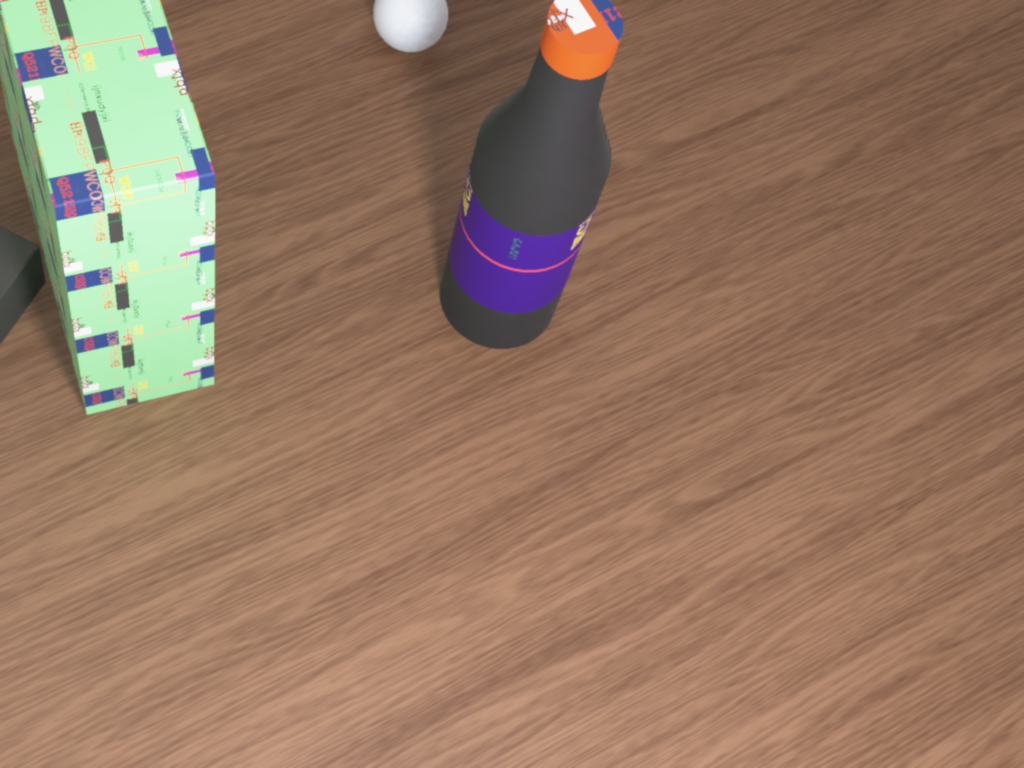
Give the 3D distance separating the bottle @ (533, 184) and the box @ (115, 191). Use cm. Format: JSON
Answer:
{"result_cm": 18.0}
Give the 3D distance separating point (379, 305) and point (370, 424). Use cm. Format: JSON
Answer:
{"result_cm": 6.5}
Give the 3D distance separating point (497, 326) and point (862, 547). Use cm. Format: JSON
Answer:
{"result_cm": 21.1}
